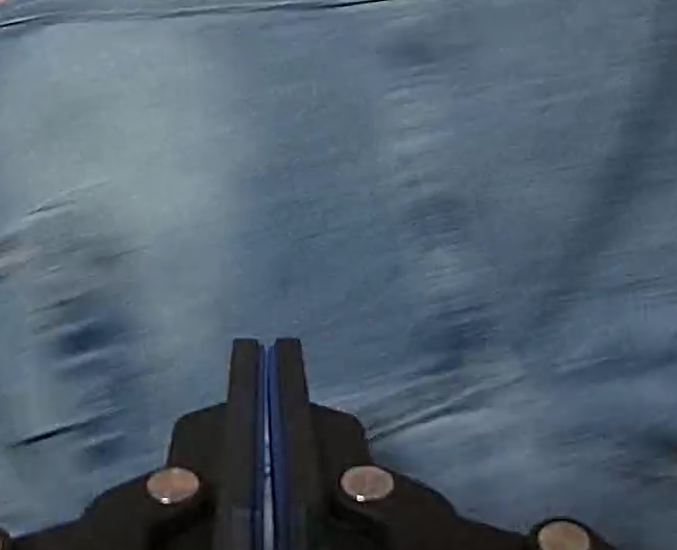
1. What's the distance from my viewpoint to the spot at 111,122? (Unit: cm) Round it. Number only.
21
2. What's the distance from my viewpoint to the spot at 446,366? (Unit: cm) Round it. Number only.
16
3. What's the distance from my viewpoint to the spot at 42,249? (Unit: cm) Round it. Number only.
20
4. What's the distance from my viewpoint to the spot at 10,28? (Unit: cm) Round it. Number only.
23
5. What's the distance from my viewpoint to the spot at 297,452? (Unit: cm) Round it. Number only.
9
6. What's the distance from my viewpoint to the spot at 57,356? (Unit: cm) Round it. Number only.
19
